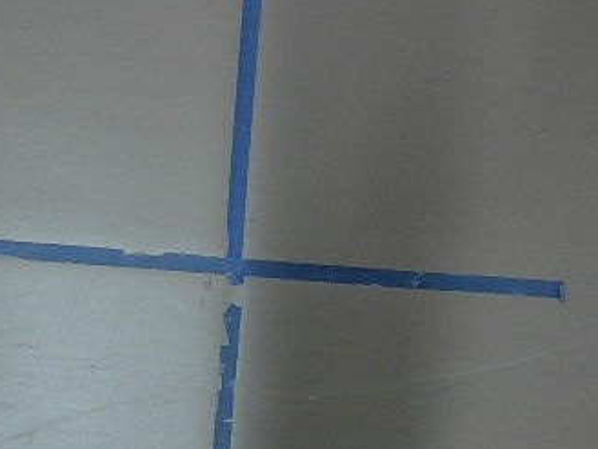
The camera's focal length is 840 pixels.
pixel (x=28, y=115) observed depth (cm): 46.7
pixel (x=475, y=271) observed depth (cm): 49.3
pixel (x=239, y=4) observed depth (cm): 47.0
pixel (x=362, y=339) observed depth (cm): 49.2
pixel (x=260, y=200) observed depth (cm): 48.1
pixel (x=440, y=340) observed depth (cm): 49.5
